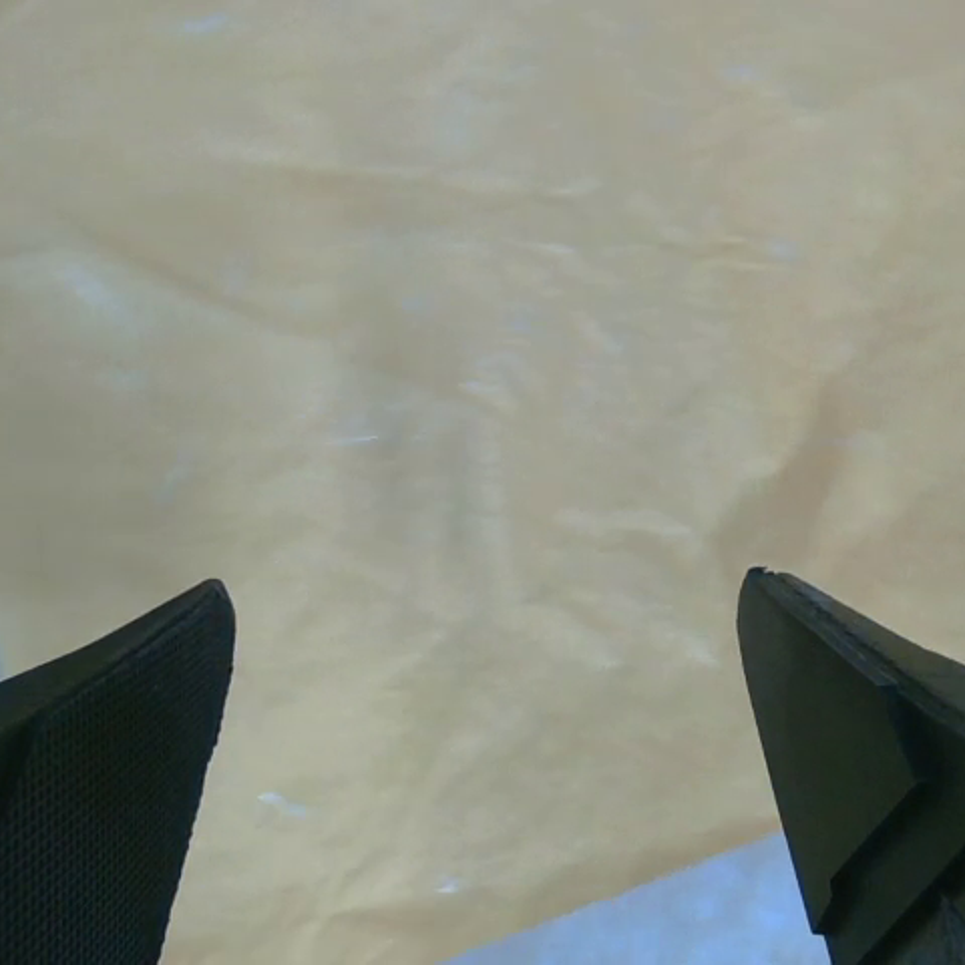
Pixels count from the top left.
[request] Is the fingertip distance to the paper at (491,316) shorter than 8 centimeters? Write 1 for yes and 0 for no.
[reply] 0
